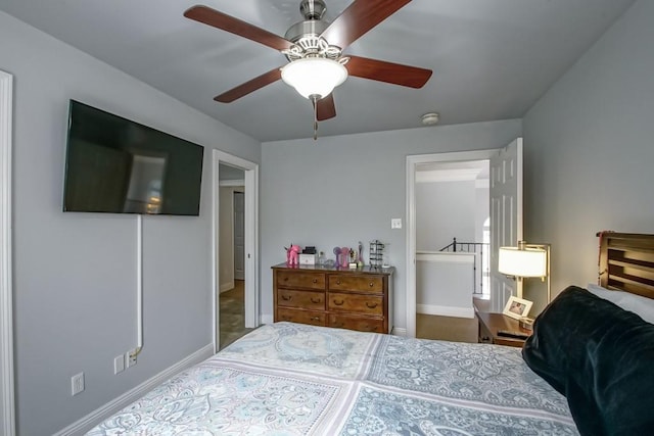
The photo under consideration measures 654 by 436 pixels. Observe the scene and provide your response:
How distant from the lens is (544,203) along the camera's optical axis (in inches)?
98.3

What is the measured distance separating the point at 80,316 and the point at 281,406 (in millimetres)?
1583

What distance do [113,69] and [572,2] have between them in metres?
2.64

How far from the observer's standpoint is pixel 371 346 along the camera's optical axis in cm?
161

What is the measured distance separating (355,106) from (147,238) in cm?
200

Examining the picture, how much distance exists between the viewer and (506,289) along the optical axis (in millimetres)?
2705

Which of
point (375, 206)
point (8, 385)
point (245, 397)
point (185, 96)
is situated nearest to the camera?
point (245, 397)

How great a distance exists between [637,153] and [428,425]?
151 centimetres

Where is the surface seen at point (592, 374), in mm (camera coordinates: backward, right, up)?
(-938, 791, -466)

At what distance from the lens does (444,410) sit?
1029 millimetres

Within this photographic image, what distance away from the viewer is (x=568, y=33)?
1.68 m

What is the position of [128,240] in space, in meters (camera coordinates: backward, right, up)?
(-2.22, -1.40, -0.16)

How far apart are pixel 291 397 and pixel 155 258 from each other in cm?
182

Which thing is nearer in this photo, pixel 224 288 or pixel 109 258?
pixel 109 258

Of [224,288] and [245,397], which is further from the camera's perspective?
[224,288]

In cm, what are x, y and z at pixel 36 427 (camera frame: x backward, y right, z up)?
(-168, -155, -112)

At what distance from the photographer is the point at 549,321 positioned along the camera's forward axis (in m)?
1.30

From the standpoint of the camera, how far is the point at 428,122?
3.05 meters

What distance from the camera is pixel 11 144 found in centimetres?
158

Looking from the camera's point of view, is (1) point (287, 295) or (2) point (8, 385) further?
(1) point (287, 295)

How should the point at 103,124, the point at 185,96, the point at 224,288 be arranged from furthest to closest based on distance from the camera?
the point at 224,288 → the point at 185,96 → the point at 103,124

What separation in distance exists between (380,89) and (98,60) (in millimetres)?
1907

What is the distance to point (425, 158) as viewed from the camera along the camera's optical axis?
3412mm
